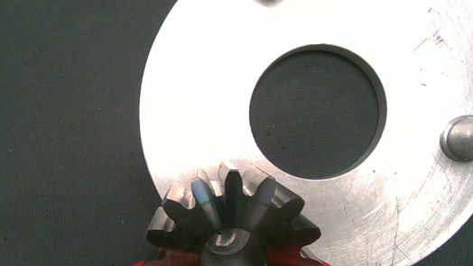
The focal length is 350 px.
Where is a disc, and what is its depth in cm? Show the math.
Pixel: (177, 136)
Edge pixels: (140, 124), (446, 124)
Size in pixels = 446 − 140 = 306 px
Physical size ≈ 11.9 cm
Distance from the camera = focal length × physical size ÷ size in pixels = 350 × 11.9 ÷ 306 = 13.6 cm
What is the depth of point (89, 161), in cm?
15.1
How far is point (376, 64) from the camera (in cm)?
13.2
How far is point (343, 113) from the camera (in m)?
0.139
